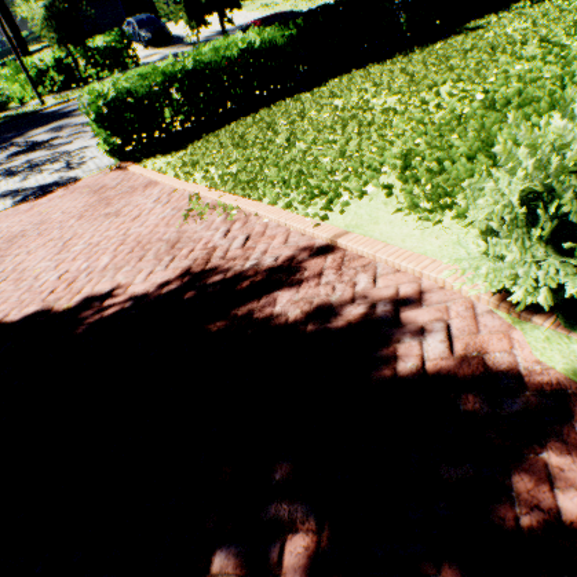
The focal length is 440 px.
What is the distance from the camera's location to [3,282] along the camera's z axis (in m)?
5.90

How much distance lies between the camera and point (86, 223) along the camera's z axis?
7207mm

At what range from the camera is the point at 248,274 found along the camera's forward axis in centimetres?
418

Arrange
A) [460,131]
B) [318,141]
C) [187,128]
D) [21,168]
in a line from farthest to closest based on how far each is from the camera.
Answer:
1. [21,168]
2. [187,128]
3. [318,141]
4. [460,131]

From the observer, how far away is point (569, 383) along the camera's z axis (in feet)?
7.77

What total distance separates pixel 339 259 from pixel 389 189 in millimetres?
1187

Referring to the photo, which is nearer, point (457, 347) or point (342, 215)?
point (457, 347)

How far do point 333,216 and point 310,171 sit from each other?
1.74m

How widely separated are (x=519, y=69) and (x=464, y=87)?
2.67 feet

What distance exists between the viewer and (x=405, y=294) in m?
3.29

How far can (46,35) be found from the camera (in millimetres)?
19521

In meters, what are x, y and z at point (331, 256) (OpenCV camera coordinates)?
(0.39, -0.30, 4.03)

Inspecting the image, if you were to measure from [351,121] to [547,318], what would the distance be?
5.71 meters

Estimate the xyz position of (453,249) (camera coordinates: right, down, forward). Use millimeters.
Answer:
(1321, -317, 3532)

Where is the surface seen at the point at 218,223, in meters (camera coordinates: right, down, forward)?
(-0.87, -0.82, 5.44)

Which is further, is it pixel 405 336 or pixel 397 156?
pixel 397 156

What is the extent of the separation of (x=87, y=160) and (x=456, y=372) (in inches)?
462

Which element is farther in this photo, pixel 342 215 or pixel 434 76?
pixel 434 76

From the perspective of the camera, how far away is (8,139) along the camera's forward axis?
16.4 meters

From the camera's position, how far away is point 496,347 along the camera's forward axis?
2.67 metres

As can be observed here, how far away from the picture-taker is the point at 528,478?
2.04 m

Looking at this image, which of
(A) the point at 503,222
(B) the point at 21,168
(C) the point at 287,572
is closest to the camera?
(C) the point at 287,572

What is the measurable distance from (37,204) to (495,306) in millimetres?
9894
